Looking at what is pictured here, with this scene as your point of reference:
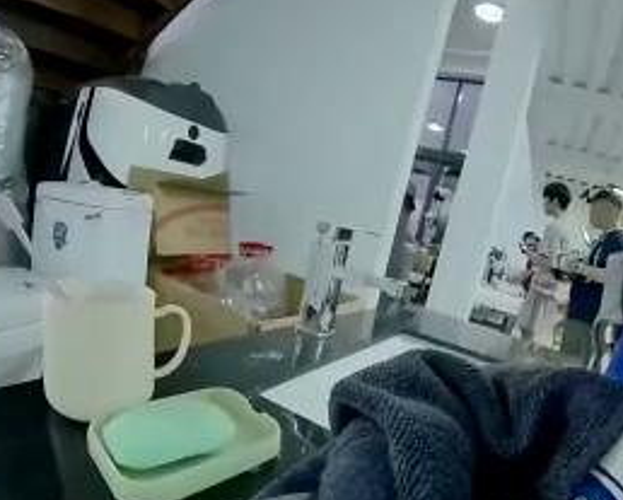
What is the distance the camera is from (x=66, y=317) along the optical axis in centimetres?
23.4

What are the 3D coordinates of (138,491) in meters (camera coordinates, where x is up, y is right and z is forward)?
(-0.131, -0.105, 0.177)

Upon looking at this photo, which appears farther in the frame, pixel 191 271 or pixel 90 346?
pixel 191 271

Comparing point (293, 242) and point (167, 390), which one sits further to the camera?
point (293, 242)

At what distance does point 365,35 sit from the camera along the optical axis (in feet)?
4.377

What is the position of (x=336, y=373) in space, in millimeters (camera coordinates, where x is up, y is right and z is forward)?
(-157, 29, 448)

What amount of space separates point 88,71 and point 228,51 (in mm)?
982

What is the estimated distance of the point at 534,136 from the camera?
4.217 meters

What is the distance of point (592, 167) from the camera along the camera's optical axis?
12.538 feet

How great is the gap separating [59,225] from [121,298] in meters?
0.841

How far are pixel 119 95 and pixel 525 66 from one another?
1940mm

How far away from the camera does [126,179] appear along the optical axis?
117.7 cm

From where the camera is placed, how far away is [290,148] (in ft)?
4.852

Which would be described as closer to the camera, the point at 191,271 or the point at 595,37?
the point at 191,271

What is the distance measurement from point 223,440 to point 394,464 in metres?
0.201

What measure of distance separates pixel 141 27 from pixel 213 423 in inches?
91.31

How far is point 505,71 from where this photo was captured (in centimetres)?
180.1

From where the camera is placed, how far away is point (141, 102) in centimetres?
121.4

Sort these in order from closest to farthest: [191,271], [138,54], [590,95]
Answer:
[191,271], [138,54], [590,95]

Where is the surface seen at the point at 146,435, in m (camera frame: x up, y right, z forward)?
(-0.114, -0.111, 0.213)

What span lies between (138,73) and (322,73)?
131.1 cm

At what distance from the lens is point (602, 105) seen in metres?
2.727

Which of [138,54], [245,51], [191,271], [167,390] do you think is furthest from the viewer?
[138,54]
